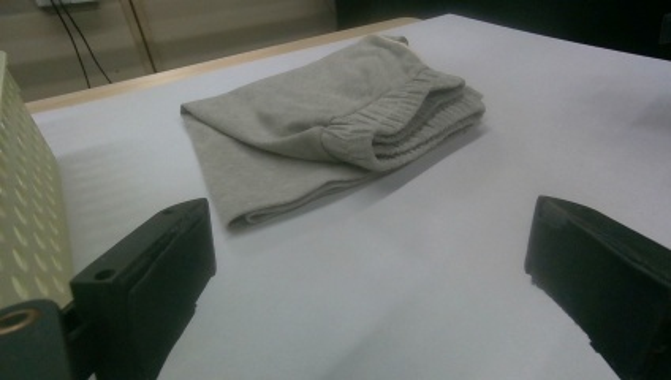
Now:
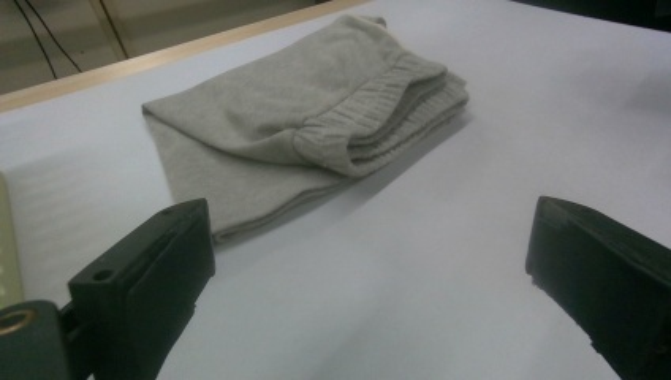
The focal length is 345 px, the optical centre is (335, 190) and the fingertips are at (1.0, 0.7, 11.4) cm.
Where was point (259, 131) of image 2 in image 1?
[289, 128]
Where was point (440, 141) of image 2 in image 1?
[457, 148]
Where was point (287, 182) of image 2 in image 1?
[313, 174]
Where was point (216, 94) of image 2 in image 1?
[248, 98]
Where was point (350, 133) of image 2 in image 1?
[375, 129]
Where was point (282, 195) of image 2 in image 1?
[309, 184]
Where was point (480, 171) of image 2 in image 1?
[494, 175]
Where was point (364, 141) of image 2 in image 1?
[387, 140]
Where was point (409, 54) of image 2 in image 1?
[429, 69]
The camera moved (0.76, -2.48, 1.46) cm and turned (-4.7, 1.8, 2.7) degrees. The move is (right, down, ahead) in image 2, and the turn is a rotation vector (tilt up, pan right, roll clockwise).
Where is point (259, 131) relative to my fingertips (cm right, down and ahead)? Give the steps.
Same point in image 1: (289, 128)
Lens distortion: small
Without the rotation = (289, 128) rotated by (4.7, -1.8, -2.7) degrees = (273, 100)
Disparity in y = 100 - 131 = -31 px
Pixels from centre = 100 - 190 = -90 px
Depth = (focal length × move down - pixels from centre × move ahead) / disparity = (345 × (-2.48) - (-90) × 1.46) / (-31) = (-855.6 - (-131.4)) / (-31) = -724.2 / (-31) = 23.4 cm
Right of the camera = (x - centre x) × depth / focal length = (259 - 335) × 23.4 / 345 = -5.2 cm
Down from the camera = (y - centre y) × depth / focal length = (131 - 190) × 23.4 / 345 = -4.0 cm
From the fingertips = (right, down, depth) - fingertips = (-5.2, -4.0, 23.4) - (1.0, 0.7, 11.4) = (-6.2, -4.7, 12.0) cm
Between the fingers? no
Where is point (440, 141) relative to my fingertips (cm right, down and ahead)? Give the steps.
Same point in image 1: (457, 148)
Lens distortion: small
Without the rotation = (457, 148) rotated by (4.7, -1.8, -2.7) degrees = (444, 114)
Disparity in y = 114 - 141 = -27 px
Pixels from centre = 114 - 190 = -76 px
Depth = (focal length × move down - pixels from centre × move ahead) / disparity = (345 × (-2.48) - (-76) × 1.46) / (-27) = (-855.6 - (-110.96)) / (-27) = -744.64 / (-27) = 27.6 cm
Right of the camera = (x - centre x) × depth / focal length = (440 - 335) × 27.6 / 345 = 8.4 cm
Down from the camera = (y - centre y) × depth / focal length = (141 - 190) × 27.6 / 345 = -3.9 cm
From the fingertips = (right, down, depth) - fingertips = (8.4, -3.9, 27.6) - (1.0, 0.7, 11.4) = (7.4, -4.6, 16.2) cm
Between the fingers? no
